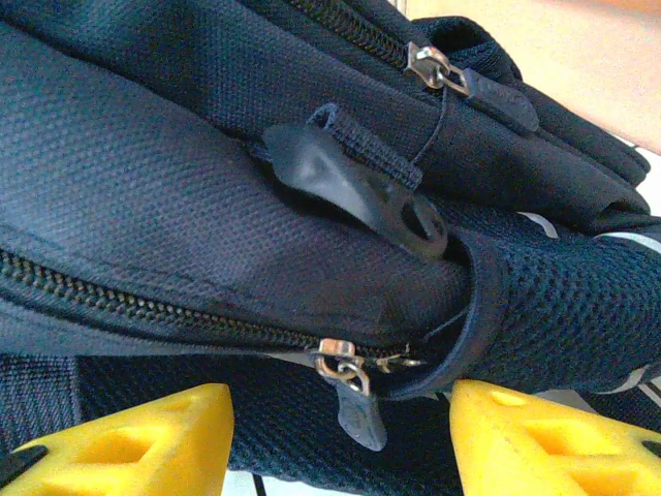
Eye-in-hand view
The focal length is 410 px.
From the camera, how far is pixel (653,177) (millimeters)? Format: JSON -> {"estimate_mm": 339}
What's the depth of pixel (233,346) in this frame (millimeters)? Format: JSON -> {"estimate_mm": 82}
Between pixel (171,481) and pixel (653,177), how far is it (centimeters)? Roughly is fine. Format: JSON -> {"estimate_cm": 42}
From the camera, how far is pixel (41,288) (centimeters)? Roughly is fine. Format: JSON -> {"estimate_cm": 7}
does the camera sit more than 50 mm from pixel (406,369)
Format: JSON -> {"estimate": true}
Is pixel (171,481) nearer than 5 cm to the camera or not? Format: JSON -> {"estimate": false}
